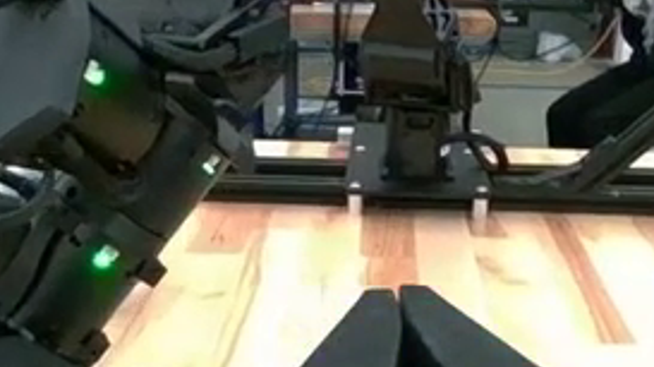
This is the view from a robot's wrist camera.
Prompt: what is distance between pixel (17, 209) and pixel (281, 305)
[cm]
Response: about 25.0 cm

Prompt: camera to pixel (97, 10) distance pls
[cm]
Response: about 27.9 cm

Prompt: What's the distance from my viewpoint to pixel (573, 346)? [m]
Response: about 0.472 m

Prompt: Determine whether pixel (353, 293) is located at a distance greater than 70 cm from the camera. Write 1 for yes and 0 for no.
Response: 0

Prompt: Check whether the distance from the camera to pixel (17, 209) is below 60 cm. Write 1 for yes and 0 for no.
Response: 1

